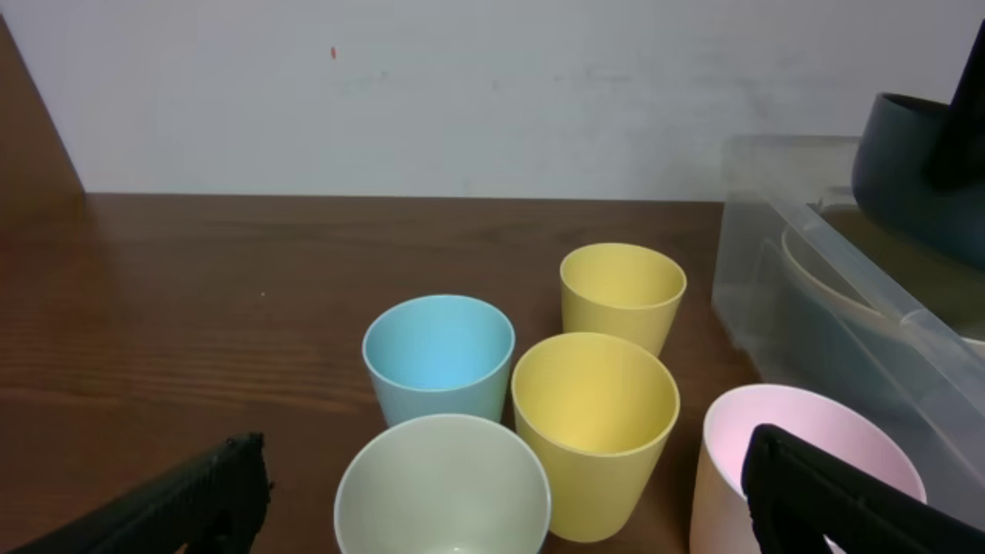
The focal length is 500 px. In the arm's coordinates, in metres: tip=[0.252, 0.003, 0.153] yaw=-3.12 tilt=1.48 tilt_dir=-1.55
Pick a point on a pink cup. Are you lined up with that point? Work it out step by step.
Pink cup: pixel (811, 416)
Where the gripper would land, going straight down: below the picture
Error right in the picture ≈ 0.144 m
Error up in the picture ≈ 0.095 m
Picture right, in the arm's axes = (cos(yaw), sin(yaw)) = (cos(-3.12), sin(-3.12)) = (-1.000, -0.022)
Picture up, in the arm's axes = (-sin(yaw), cos(yaw)) = (0.022, -1.000)
Move = error right * picture right + error up * picture up = 0.144 * (-1.000, -0.022) + 0.095 * (0.022, -1.000) = (-0.142, -0.098) m
Goal = tip + move = (0.252, 0.003) + (-0.142, -0.098) = (0.110, -0.095) m
Length of the move = sqrt((-0.142)^2 + (-0.098)^2) = 0.173 m
Lined up (within 0.02 m)? 0.173 >= 0.02, so no
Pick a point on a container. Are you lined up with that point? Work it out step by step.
Container: pixel (839, 336)
Where the gripper would land, going straight down: below the picture
Error right in the picture ≈ 0.172 m
Error up in the picture ≈ 0.132 m
Picture right, in the arm's axes = (cos(yaw), sin(yaw)) = (cos(-3.12), sin(-3.12)) = (-1.000, -0.022)
Picture up, in the arm's axes = (-sin(yaw), cos(yaw)) = (0.022, -1.000)
Move = error right * picture right + error up * picture up = 0.172 * (-1.000, -0.022) + 0.132 * (0.022, -1.000) = (-0.169, -0.136) m
Goal = tip + move = (0.252, 0.003) + (-0.169, -0.136) = (0.083, -0.133) m
Length of the move = sqrt((-0.169)^2 + (-0.136)^2) = 0.217 m
Lined up (within 0.02 m)? 0.217 >= 0.02, so no
